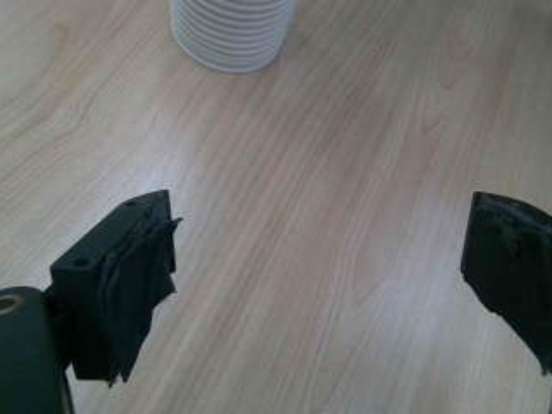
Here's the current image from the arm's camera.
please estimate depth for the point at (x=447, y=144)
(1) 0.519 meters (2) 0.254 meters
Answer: (2)
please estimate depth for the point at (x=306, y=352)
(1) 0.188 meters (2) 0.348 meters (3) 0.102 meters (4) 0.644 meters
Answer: (1)
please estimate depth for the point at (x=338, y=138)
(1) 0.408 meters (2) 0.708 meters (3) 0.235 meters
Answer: (3)
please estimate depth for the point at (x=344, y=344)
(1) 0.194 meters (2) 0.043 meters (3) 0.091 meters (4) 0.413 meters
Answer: (1)
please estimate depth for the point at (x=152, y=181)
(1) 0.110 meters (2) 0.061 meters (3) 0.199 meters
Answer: (3)
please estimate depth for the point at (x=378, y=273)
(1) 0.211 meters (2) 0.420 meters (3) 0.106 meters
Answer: (1)
